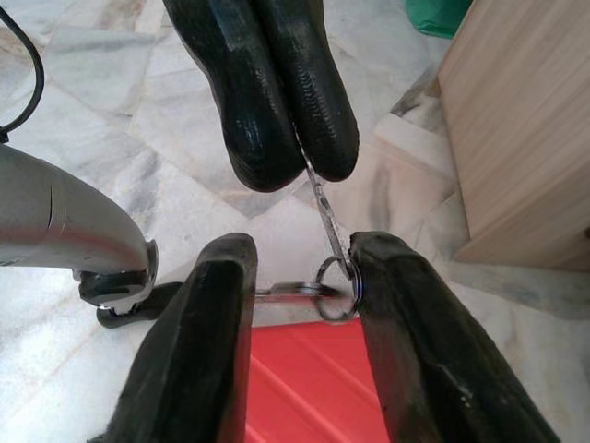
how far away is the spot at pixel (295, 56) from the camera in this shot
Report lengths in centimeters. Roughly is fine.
8 cm
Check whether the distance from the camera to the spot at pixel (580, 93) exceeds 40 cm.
Yes
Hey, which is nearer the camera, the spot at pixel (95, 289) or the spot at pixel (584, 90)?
The spot at pixel (95, 289)
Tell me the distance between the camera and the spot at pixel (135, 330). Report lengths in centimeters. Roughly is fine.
73 cm
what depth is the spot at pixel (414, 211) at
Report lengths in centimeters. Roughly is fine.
94 cm
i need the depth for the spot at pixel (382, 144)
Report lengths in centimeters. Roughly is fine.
102 cm
